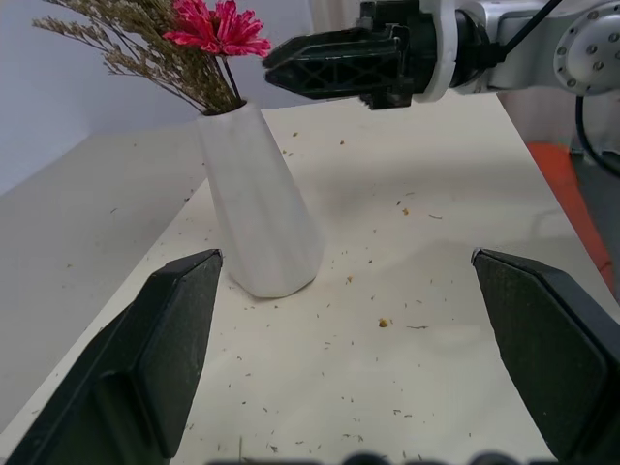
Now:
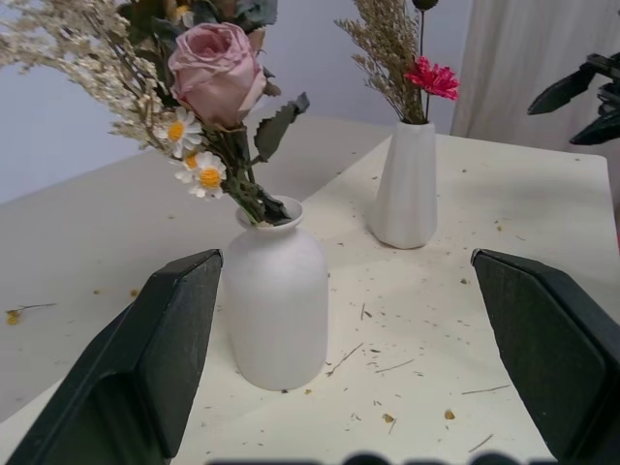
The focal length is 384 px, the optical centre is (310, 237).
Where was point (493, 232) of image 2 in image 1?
[400, 220]
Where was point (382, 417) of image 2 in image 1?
out of view
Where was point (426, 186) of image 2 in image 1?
[281, 200]
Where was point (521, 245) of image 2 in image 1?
[440, 228]
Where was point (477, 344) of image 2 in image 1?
[434, 450]
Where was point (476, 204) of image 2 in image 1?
[367, 186]
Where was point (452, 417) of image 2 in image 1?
out of view
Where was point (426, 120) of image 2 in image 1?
[240, 101]
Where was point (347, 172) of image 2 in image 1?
[198, 195]
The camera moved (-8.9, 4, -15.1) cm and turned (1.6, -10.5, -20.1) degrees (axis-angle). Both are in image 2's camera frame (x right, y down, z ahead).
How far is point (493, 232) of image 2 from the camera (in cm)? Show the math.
Match in image 1: (400, 220)
Lens distortion: small
Without the rotation = (400, 220) rotated by (-1.6, 10.5, 20.1) degrees = (476, 277)
Shift in y = 277 - 232 = 45 px
Pixels from centre = 277 - 237 = 40 px
Depth = (focal length × move down - pixels from centre × move ahead) / shift = (384 × 4 - 40 × (-15.1)) / 45 = (1536 - (-604)) / 45 = 2140 / 45 = 47.6 cm
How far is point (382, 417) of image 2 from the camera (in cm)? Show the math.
Match in image 1: out of view, so can't triangulate
Depth by eye ≈ 27.1 cm
